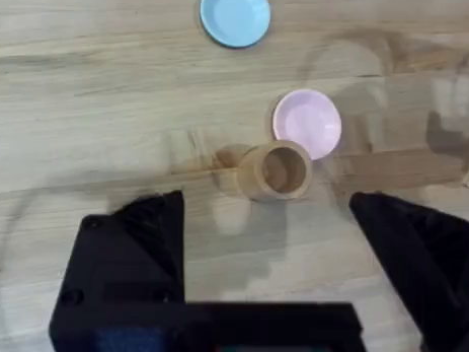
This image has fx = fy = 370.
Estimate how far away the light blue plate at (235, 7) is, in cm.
42.4
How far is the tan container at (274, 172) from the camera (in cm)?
35.1
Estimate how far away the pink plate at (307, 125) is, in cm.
41.7
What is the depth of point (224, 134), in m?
0.40
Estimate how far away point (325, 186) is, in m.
0.41
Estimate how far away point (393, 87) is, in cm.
43.8
